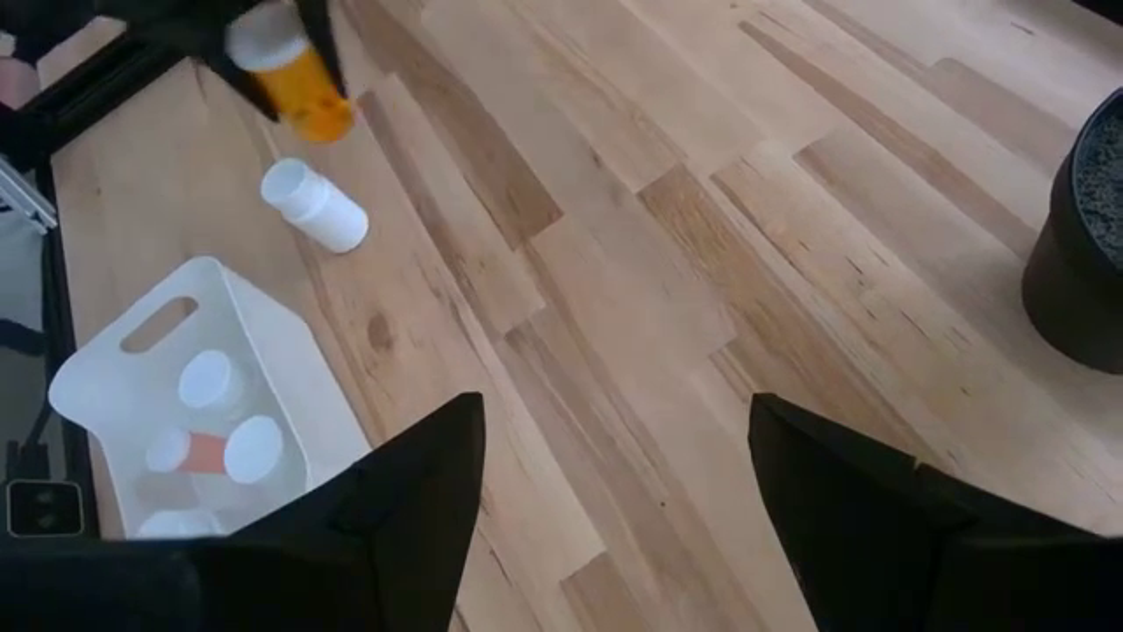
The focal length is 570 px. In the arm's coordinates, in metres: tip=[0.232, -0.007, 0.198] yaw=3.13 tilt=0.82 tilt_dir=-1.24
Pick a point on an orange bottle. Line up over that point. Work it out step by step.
Orange bottle: pixel (300, 85)
Where the gripper would land: (731, 505)
Offset right in the picture: about -0.197 m
Offset up in the picture: about 0.217 m
Picture right, in the arm's axes = (cos(yaw), sin(yaw)) = (cos(3.13), sin(3.13)) = (-1.000, 0.012)
Picture up, in the arm's axes = (-sin(yaw), cos(yaw)) = (-0.012, -1.000)
Move = offset right * picture right + offset up * picture up = -0.197 * (-1.000, 0.012) + 0.217 * (-0.012, -1.000) = (0.194, -0.219) m
New position = tip + move = (0.232, -0.007) + (0.194, -0.219) = (0.426, -0.226) m
Distance to move = sqrt(0.194^2 + (-0.219)^2) = 0.293 m
Already lined up (within 0.02 m)? 0.293 >= 0.02, so no
